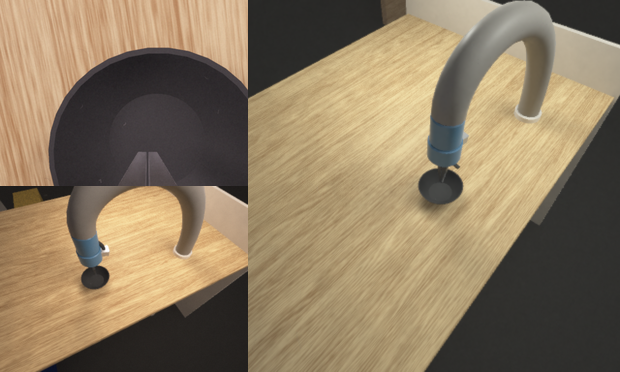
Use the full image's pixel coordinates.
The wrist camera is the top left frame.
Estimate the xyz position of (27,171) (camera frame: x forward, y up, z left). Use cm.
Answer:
(17.7, -5.8, 7.0)

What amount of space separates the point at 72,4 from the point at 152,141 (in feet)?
0.346

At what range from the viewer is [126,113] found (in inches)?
6.23

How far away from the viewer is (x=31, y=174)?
17.7cm

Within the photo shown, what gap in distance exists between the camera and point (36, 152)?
17.5 cm

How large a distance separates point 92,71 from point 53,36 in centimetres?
5.4

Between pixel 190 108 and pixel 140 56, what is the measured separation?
2.15 inches

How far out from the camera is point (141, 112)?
0.157 m

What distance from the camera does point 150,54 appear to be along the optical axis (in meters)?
0.121

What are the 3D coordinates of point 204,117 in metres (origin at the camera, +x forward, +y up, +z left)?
(0.150, -0.016, -0.053)

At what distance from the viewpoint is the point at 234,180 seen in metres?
0.137

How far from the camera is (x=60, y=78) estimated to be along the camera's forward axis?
165 mm

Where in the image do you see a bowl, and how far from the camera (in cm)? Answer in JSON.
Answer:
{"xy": [163, 119], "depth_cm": 15.6}

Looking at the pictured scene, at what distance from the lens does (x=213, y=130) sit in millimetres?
148
